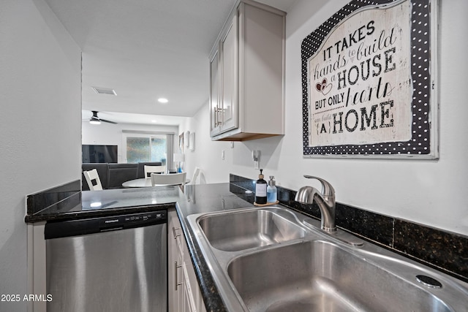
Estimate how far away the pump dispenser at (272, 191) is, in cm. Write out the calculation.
Endpoints: (272, 175), (272, 203)
Real span ≈ 19.2 cm
Apparent span = 203 - 175 = 28 px
Focal length ≈ 180 px
Distance from the camera = focal length · real span / apparent span = 180 · 19.2 / 28 = 123.4 cm
